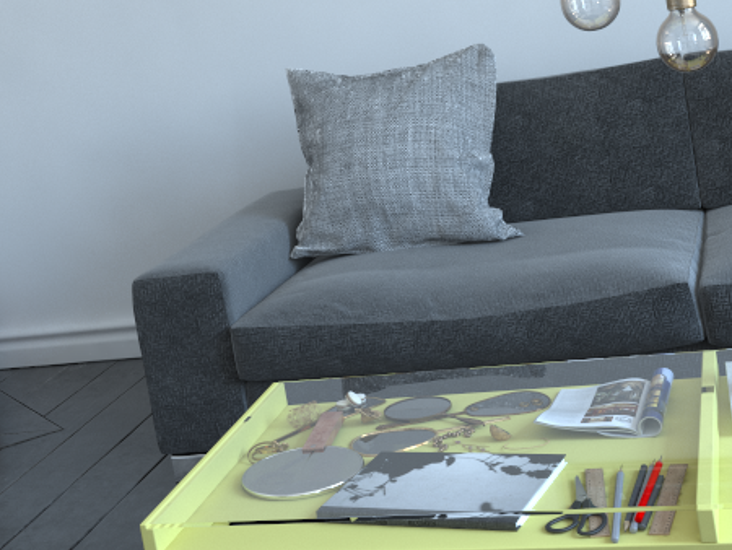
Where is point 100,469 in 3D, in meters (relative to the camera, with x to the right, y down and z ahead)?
(-0.64, 0.46, 3.45)

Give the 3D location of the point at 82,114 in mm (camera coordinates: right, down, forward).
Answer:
(-869, -488, 4325)

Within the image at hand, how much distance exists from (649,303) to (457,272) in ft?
1.54

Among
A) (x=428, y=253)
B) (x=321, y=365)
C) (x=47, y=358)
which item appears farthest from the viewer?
(x=47, y=358)

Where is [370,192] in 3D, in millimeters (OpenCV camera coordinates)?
(9, -195, 3414)

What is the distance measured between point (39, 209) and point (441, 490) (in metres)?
6.90

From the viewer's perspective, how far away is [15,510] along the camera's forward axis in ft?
10.7

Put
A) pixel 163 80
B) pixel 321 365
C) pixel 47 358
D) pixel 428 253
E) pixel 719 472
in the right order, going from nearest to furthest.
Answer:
pixel 321 365, pixel 428 253, pixel 163 80, pixel 47 358, pixel 719 472

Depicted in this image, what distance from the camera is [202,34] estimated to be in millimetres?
4176

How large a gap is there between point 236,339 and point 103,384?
124 cm

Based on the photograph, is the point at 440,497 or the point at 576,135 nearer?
the point at 576,135

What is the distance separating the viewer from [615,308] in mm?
2878

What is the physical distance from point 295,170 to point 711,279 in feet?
5.33

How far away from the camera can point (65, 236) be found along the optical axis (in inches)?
175

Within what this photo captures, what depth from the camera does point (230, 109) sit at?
421cm

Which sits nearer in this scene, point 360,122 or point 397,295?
point 397,295

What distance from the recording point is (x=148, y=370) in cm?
318

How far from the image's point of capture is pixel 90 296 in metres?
4.47

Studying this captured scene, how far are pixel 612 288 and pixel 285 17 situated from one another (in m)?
1.58

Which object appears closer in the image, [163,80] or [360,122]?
[360,122]

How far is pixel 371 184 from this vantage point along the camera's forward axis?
341 centimetres

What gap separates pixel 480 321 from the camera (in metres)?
2.96

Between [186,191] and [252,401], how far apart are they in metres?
1.31
